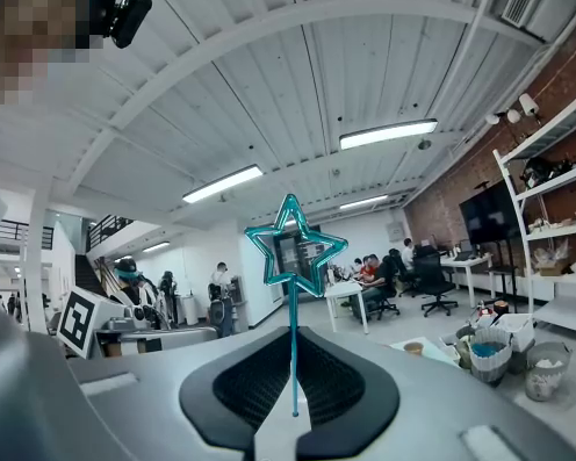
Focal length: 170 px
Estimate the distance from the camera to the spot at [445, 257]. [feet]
roughly 9.6 ft
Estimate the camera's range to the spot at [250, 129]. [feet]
roughly 6.1 ft
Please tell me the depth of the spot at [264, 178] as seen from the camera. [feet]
roughly 9.2 ft
